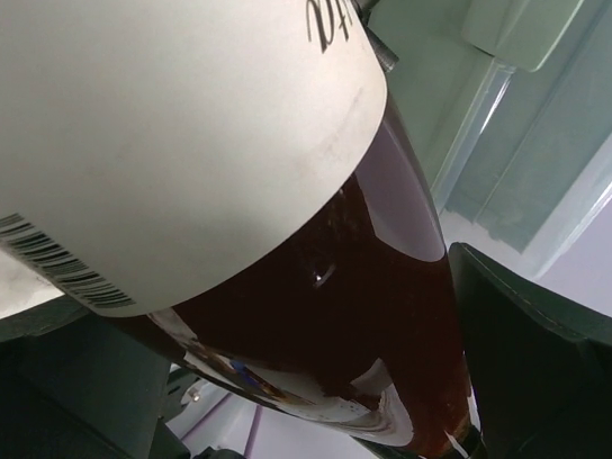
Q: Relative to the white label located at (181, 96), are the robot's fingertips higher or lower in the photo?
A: lower
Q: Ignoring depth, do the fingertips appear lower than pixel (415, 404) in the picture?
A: no
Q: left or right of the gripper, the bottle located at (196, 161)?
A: left
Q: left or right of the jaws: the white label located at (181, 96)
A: left
